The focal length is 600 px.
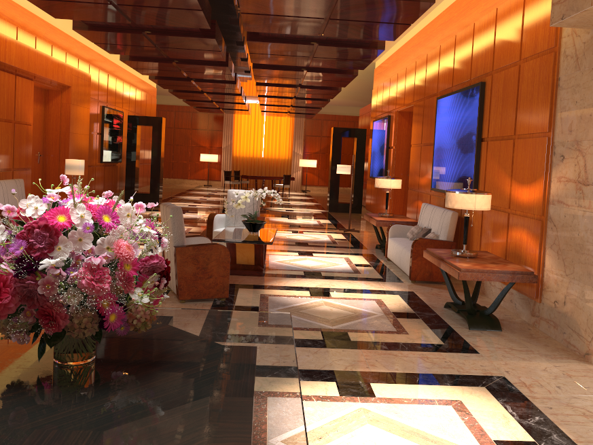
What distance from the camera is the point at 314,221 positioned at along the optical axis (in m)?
14.9

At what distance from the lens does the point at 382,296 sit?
6872 mm

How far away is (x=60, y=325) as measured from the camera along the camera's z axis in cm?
193

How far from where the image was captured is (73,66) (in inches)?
486

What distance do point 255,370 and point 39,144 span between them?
11.4 metres

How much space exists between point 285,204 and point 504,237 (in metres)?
13.6

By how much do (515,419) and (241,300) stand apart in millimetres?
3264

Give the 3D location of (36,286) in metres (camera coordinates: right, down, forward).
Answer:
(-0.81, 0.20, 1.88)

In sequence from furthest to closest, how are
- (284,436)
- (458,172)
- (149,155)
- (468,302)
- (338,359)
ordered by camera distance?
(149,155) > (458,172) > (468,302) > (338,359) > (284,436)

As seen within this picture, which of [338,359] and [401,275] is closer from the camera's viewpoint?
[338,359]

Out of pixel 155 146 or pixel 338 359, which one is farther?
pixel 155 146

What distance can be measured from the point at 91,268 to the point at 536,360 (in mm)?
4018

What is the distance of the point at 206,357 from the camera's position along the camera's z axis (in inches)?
89.6

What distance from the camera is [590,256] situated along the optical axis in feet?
16.1

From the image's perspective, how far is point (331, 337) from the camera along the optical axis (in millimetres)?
5177

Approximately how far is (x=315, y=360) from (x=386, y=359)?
0.57m

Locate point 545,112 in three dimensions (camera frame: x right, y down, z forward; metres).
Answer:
(2.39, -1.06, 5.71)

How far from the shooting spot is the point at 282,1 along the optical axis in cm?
674

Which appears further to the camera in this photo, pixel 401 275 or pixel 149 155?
pixel 149 155

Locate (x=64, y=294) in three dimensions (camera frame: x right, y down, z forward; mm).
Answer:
(-728, 225, 1909)

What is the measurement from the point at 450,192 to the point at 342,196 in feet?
66.9

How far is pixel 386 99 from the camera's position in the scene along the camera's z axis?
45.0 feet

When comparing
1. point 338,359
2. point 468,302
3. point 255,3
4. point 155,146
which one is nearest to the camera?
point 338,359
